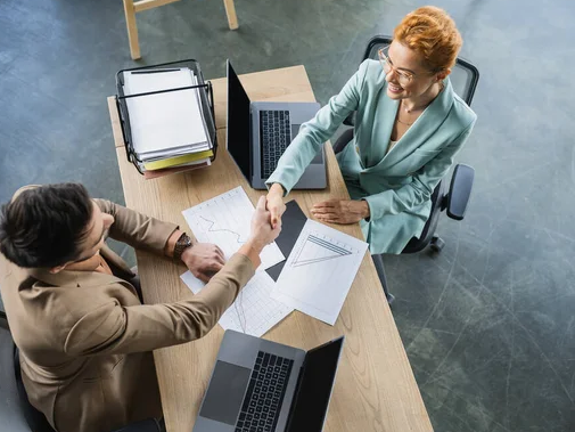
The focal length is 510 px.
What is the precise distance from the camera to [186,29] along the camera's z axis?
3.36 metres

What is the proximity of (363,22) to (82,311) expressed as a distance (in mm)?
2893

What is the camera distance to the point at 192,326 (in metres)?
1.38

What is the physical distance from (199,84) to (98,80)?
1605mm

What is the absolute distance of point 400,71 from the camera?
1.57 meters

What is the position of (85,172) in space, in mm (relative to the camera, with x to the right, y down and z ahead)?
(-1124, -241, 2850)

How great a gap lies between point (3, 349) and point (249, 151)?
99 centimetres

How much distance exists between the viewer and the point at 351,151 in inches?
82.7

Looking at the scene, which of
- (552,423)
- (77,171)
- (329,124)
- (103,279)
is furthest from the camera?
(77,171)

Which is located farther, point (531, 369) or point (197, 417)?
point (531, 369)

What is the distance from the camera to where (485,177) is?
294 cm

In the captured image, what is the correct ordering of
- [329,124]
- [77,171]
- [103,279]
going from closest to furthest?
[103,279], [329,124], [77,171]

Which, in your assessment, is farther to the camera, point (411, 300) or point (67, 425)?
point (411, 300)

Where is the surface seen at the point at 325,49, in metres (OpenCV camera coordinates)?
(0.25, -1.09, 3.34)

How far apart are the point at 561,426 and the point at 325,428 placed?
4.98ft

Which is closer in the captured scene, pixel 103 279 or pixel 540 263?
pixel 103 279

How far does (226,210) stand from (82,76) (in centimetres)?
195

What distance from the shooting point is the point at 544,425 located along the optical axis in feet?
7.63

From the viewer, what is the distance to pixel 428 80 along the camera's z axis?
5.18ft

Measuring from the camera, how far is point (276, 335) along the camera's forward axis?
1541 millimetres

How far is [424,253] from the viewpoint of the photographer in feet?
8.91

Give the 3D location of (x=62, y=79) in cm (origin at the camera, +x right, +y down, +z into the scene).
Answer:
(-138, -84, 315)

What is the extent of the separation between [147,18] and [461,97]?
2.31m
